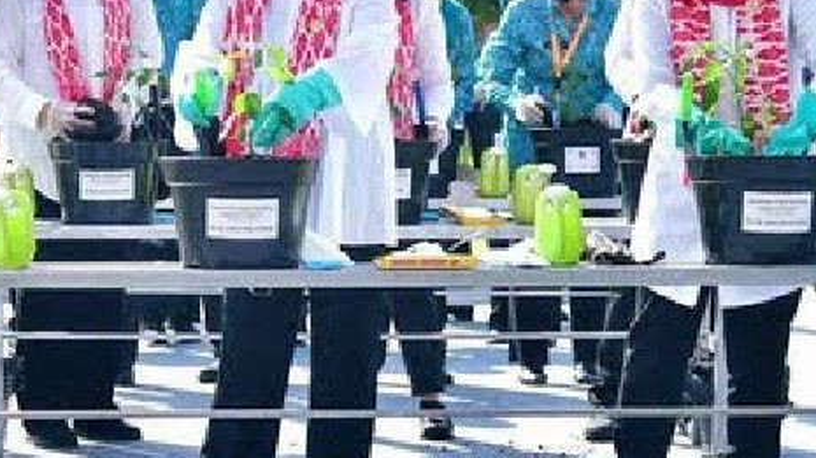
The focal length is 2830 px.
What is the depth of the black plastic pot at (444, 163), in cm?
1303.1
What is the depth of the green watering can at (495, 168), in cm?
1056.2
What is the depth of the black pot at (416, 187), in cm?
905.5
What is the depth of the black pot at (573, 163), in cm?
1089.8
